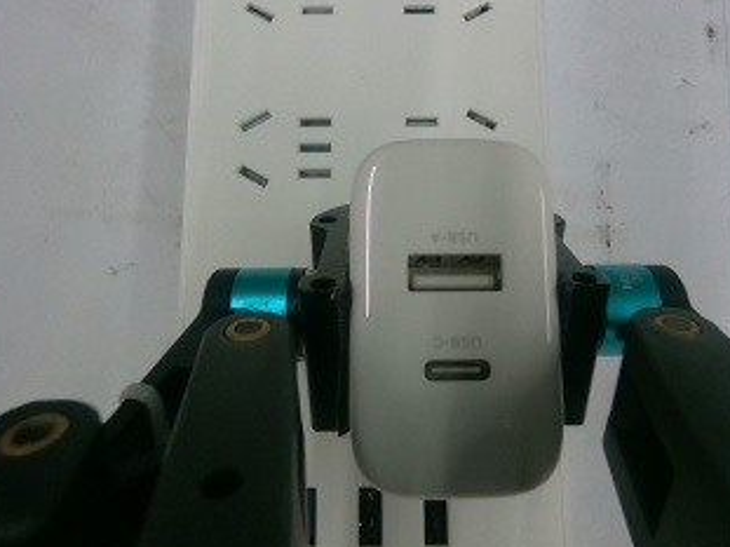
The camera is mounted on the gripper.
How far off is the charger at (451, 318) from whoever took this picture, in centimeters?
8.3
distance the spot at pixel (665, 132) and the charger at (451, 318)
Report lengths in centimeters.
11.2
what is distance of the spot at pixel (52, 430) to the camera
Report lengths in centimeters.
5.8
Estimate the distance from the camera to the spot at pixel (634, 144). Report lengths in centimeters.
14.8
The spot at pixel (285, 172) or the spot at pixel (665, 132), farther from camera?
spot at pixel (665, 132)
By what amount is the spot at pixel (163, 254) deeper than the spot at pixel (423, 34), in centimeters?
2.5
